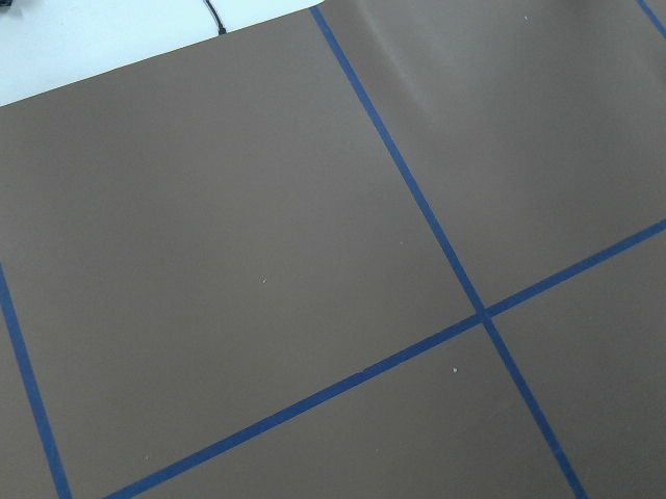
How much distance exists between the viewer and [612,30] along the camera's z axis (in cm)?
59.7

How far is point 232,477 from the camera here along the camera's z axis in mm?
419

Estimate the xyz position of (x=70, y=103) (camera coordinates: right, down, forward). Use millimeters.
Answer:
(-277, -156, 507)

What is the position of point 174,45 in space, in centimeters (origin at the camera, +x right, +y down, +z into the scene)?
(-21.7, -28.2, 65.9)

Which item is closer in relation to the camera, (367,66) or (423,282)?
(423,282)

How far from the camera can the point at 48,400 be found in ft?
1.39

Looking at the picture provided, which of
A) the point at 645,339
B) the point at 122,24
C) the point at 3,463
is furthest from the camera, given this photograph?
the point at 122,24

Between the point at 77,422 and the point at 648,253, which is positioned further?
the point at 648,253

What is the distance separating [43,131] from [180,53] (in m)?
0.17

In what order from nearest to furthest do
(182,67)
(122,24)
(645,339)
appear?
1. (645,339)
2. (182,67)
3. (122,24)

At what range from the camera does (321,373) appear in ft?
1.48

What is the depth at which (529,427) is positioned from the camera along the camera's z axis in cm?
45.2

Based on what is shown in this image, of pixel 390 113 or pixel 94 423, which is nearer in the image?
pixel 94 423

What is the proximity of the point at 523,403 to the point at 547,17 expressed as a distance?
463 mm

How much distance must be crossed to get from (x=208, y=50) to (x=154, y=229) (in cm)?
21.7

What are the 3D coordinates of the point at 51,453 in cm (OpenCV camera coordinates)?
(-24.2, 17.4, 41.3)

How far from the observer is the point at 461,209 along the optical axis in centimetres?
51.0

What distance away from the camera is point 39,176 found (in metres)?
0.48

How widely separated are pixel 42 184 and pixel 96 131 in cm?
7.6

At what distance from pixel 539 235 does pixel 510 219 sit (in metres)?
0.03

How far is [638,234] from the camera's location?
519 mm

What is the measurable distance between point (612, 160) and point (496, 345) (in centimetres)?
25.8

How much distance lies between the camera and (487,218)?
51.0cm
